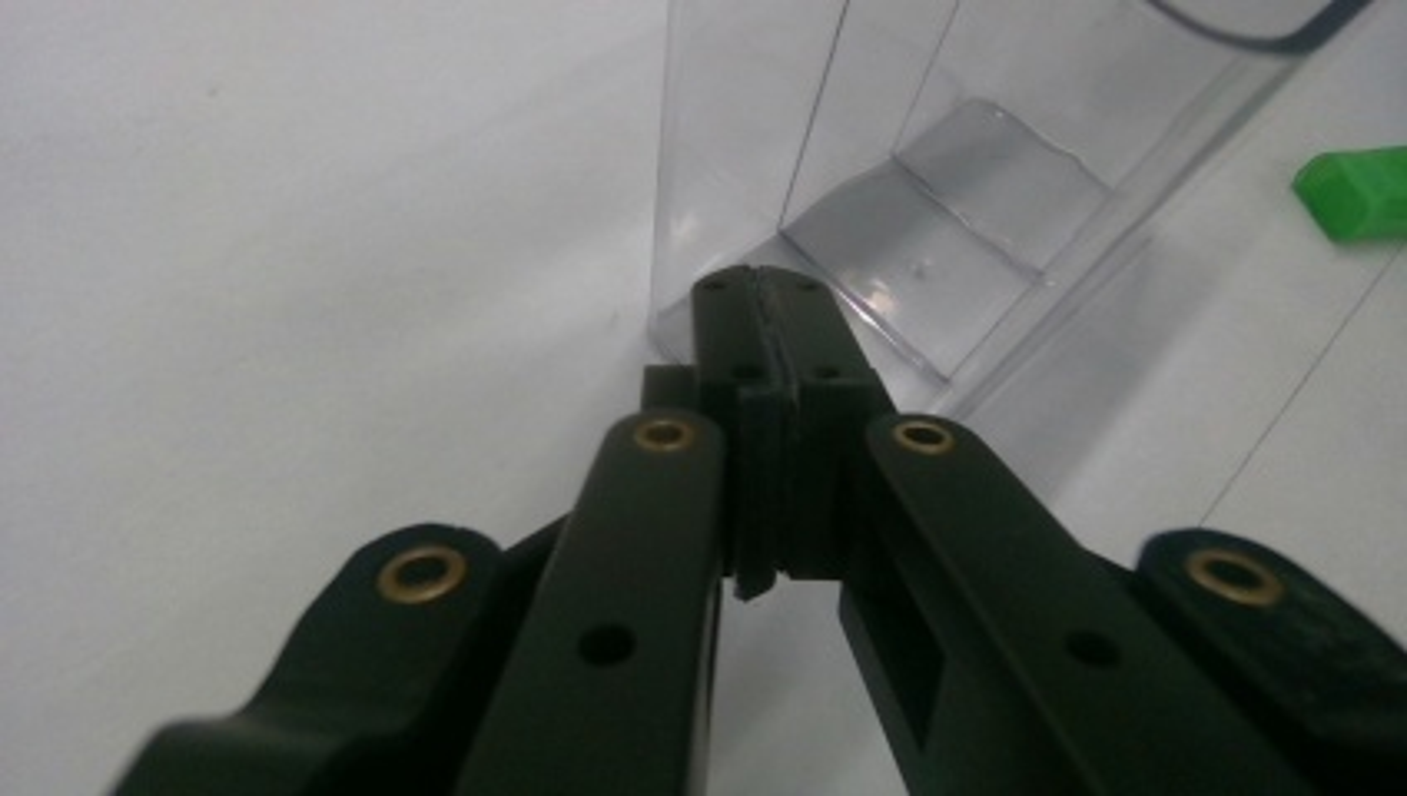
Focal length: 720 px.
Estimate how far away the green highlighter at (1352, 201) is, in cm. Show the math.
Physical size: about 2.2 cm
Endpoints: (1349, 154), (1355, 240)
Size in the image = sqrt((1355 - 1349)^2 + (240 - 154)^2) = 86 px
Distance from the camera = focal length * physical size / size in the image = 720 * 2.2 / 86 = 18.4 cm
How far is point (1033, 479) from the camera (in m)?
0.142
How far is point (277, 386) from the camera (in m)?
0.136
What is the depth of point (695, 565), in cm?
6.2
